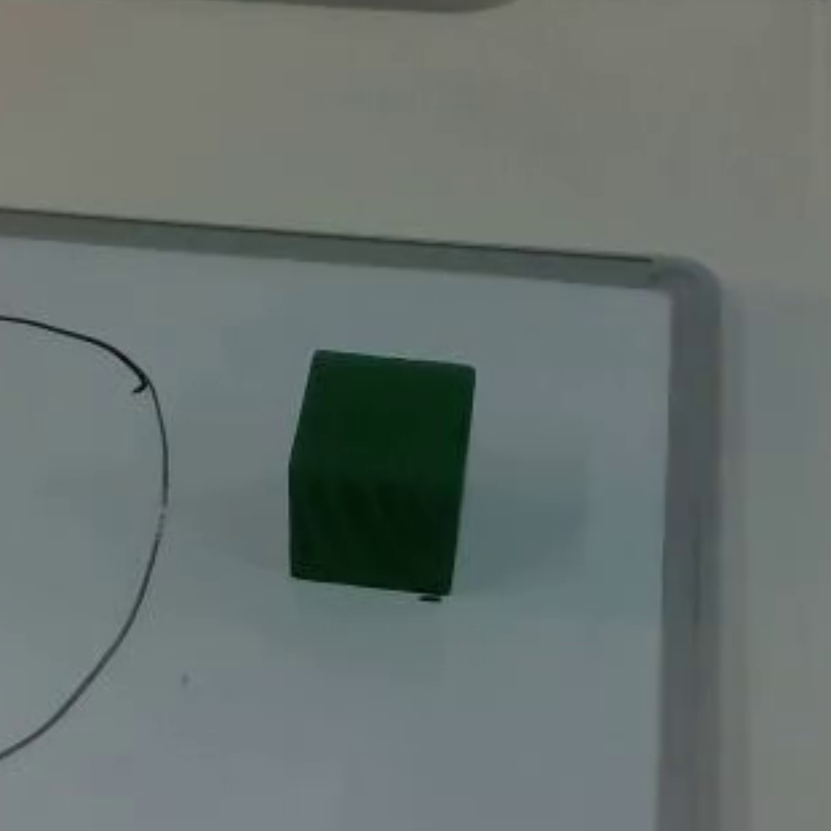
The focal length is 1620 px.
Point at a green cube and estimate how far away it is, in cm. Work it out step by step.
Position in the image: (383, 468)
Edge pixels: (366, 585), (389, 357)
Apparent size = sqrt((389 - 366)^2 + (585 - 357)^2) = 229 px
Actual size ≈ 6.8 cm
Depth = focal length * actual size / apparent size = 1620 * 6.8 / 229 = 48.1 cm
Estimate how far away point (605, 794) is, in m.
0.44
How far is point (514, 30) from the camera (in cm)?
69.6
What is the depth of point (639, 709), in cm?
45.8
